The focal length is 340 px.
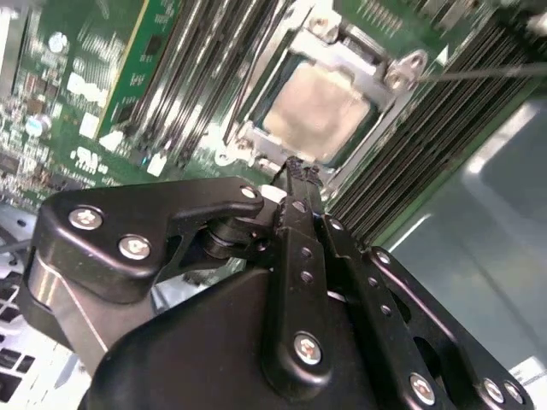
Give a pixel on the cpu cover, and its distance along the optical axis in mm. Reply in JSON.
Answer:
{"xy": [351, 60], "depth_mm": 157}

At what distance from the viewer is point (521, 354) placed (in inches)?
5.03

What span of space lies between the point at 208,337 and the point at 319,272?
0.035 meters

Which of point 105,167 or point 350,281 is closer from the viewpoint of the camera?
point 350,281

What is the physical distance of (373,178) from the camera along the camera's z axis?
0.196m

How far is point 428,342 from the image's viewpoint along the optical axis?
0.318ft

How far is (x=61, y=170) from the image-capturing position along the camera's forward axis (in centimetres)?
19.2

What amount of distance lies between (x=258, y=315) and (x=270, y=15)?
0.439 ft

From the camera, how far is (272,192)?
13.4 centimetres

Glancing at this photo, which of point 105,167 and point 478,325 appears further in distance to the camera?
point 105,167

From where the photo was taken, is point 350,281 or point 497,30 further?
point 497,30

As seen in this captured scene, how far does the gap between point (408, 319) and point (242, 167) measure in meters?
0.121

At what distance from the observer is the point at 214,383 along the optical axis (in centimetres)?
5.5

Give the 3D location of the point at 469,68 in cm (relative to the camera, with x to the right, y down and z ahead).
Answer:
(9.7, -6.6, 16.5)

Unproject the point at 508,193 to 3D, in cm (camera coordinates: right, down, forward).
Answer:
(11.6, -0.5, 16.5)

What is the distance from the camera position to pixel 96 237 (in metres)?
0.066

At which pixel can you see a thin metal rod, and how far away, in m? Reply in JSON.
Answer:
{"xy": [478, 73], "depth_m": 0.165}

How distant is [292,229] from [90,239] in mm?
55

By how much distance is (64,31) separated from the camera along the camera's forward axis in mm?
154
